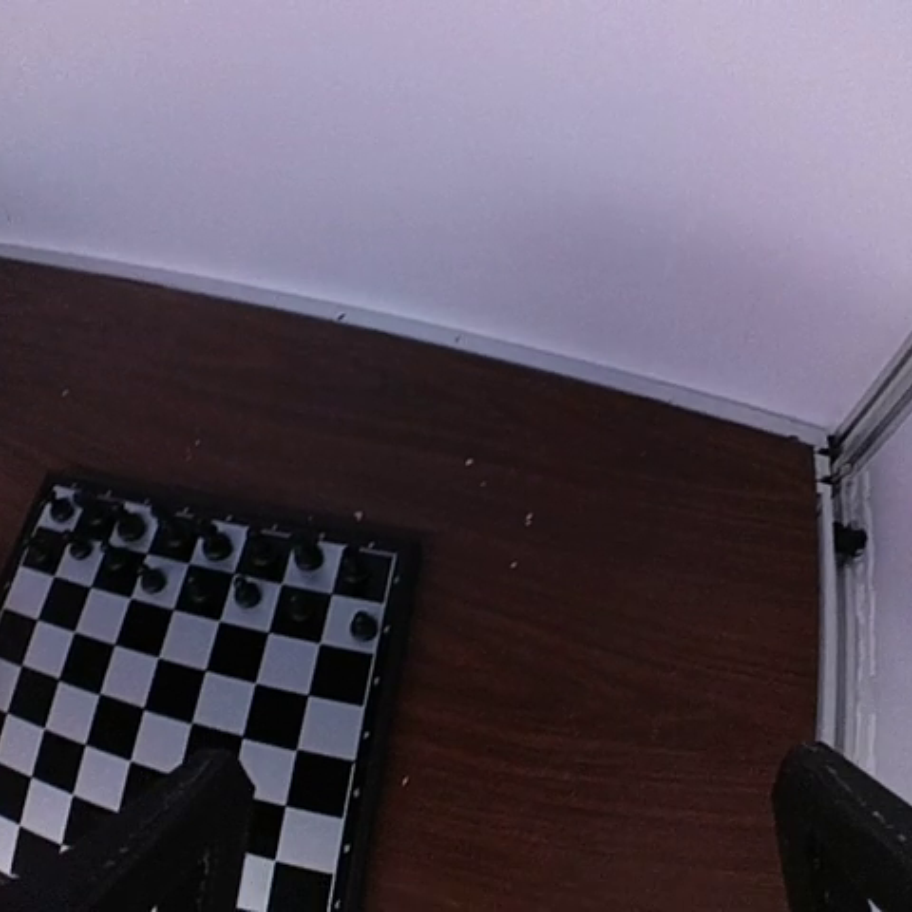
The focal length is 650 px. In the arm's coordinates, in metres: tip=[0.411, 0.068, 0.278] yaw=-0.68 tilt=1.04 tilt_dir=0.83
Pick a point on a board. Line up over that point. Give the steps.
Board: at (166, 626)
Going straight down, the gripper lands at: (461, 837)
Error right in the image ~ -0.180 m
Error up in the image ~ 0.105 m
Image right, in the arm's axes = (cos(yaw), sin(yaw)) = (cos(-0.68), sin(-0.68)) = (0.778, -0.629)
Image up, in the arm's axes = (-sin(yaw), cos(yaw)) = (0.629, 0.778)
Move = error right * image right + error up * image up = -0.180 * (0.778, -0.629) + 0.105 * (0.629, 0.778) = (-0.074, 0.195) m
Goal = tip + move = (0.411, 0.068) + (-0.074, 0.195) = (0.337, 0.263) m
Length of the move = sqrt((-0.074)**2 + 0.195**2) = 0.209 m
Already lined up (within 0.02 m)? 0.209 >= 0.02, so no
